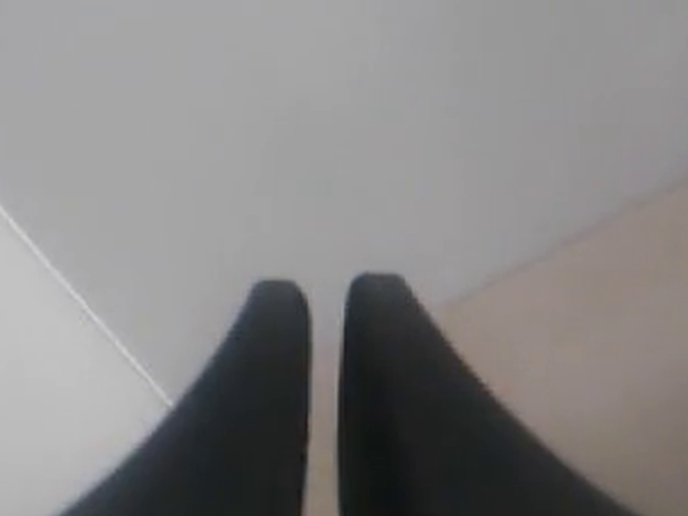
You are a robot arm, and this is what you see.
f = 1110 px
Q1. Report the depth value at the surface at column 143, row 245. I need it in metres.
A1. about 0.773 m

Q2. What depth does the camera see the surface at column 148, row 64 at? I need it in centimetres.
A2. about 69.7 cm

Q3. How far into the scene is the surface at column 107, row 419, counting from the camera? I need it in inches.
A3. about 30.6 in

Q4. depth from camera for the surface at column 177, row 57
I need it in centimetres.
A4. about 69.2 cm

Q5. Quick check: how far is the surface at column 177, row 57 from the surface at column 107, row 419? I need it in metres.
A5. about 0.255 m

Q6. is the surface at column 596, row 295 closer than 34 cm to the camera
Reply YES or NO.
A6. NO

